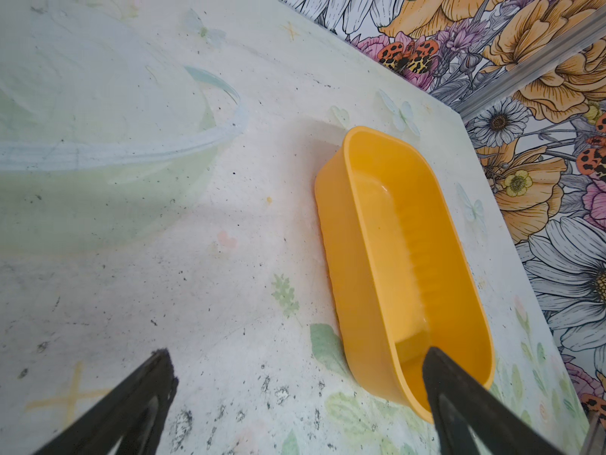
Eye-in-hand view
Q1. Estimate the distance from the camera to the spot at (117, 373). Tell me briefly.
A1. 14.9cm from the camera.

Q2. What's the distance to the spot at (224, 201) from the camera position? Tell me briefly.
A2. 22.0cm or so.

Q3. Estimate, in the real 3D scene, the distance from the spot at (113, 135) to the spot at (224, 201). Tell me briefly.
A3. Roughly 9.0cm.

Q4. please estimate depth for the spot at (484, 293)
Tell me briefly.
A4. 45.5cm from the camera.

